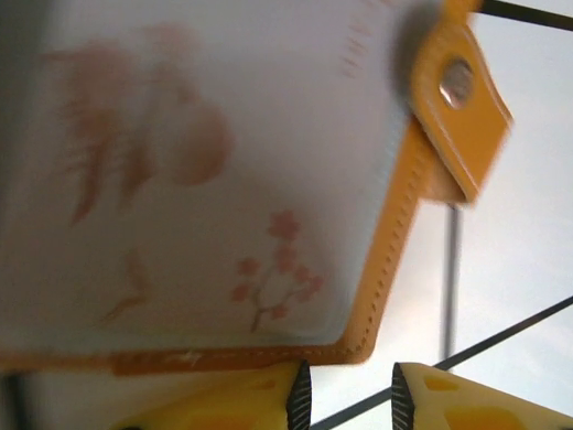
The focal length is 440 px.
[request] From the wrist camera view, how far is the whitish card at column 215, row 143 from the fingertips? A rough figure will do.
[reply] Distance is 0.06 meters.
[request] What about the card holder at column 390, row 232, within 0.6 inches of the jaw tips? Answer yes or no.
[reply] no
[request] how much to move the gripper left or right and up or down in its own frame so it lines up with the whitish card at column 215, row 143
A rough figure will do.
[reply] It's 0.02 meters to the left and 0.05 meters up.
